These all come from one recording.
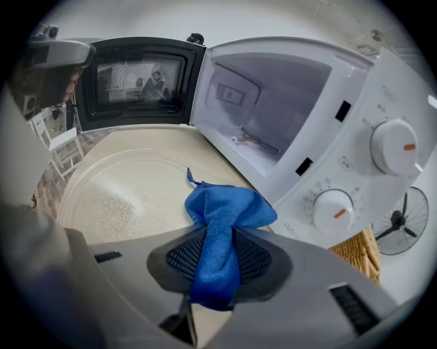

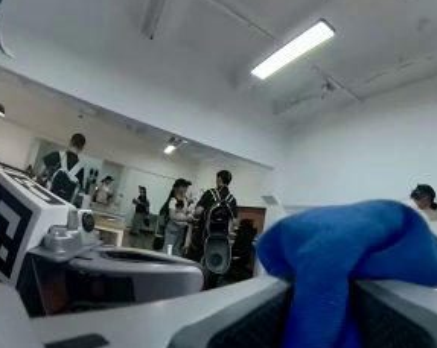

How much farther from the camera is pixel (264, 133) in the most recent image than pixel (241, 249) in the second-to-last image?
406.8 cm
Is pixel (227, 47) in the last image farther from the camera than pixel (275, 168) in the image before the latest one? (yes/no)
yes
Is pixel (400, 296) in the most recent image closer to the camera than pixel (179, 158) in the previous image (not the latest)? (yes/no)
yes
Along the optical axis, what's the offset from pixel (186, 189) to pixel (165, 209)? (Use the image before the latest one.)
-3.5 cm
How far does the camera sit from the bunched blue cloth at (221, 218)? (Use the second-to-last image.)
10.4 cm
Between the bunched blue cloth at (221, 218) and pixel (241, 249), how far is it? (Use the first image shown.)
3.7 cm
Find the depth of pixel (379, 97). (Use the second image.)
245.3 cm
